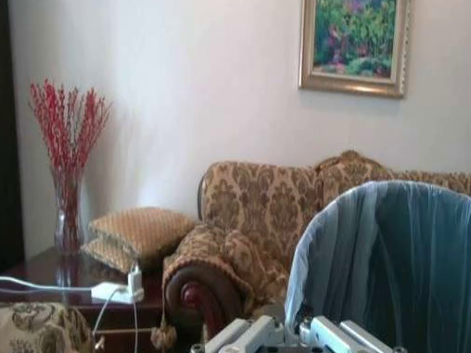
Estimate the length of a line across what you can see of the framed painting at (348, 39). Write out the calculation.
Actual size: about 80.0 cm
Opposite edges: (301, 37), (408, 42)
Size in the image = sqrt((408 - 301)^2 + (42 - 37)^2) = 107 px
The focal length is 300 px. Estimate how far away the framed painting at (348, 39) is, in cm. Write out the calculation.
Distance = focal length * actual size / size in the image = 300 * 80.0 / 107 = 224.3 cm
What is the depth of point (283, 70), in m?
2.093
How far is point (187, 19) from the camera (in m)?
1.962
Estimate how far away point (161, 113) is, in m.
1.988
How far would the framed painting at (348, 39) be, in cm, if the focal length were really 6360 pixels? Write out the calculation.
Distance = focal length * actual size / size in the image = 6360 * 80.0 / 107 = 4755.1 cm
